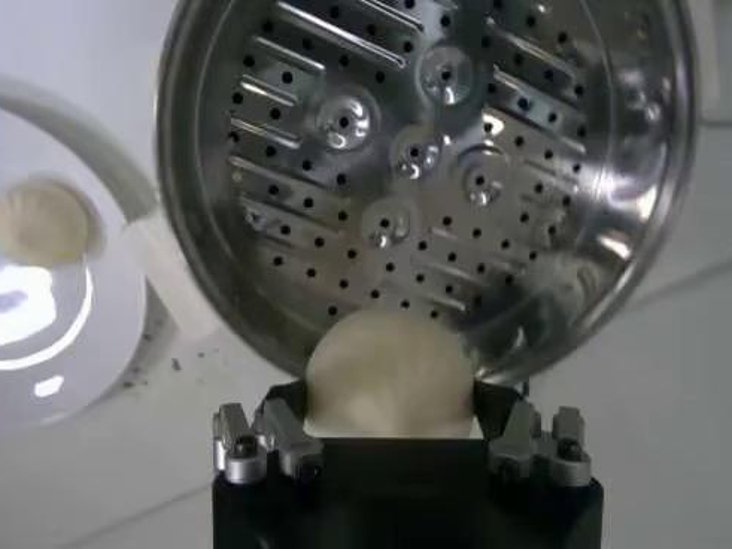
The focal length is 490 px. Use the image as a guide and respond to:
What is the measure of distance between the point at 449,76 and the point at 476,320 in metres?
0.160

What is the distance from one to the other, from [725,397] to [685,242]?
9.07 inches

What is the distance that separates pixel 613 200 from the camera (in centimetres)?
30.7

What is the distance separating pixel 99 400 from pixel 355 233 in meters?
0.370

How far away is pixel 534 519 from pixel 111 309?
44.8cm

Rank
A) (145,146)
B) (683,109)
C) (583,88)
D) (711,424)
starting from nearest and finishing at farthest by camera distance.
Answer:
(683,109) → (583,88) → (145,146) → (711,424)

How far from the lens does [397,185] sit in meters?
0.313

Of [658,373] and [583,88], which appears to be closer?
[583,88]

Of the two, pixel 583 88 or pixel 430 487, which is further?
pixel 583 88

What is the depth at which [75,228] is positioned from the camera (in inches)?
17.40

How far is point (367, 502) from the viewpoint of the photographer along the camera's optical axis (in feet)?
0.445

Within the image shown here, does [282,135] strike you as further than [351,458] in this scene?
Yes

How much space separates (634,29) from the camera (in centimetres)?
26.9

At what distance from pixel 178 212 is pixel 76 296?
0.288m

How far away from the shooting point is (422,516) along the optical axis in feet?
0.423

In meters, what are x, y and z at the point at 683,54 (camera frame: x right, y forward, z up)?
(0.165, 0.252, 0.114)

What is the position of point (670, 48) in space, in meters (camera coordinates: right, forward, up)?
(0.160, 0.255, 0.119)

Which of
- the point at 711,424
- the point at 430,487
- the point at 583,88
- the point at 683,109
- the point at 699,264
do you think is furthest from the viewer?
the point at 711,424

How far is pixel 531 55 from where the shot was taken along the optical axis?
11.82 inches

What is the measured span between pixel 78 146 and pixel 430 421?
39.4 cm

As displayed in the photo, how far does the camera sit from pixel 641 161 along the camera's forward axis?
0.949 feet

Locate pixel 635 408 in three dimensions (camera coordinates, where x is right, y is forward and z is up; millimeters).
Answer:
(333, 598, -165)

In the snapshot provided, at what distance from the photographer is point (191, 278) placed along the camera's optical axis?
255 mm
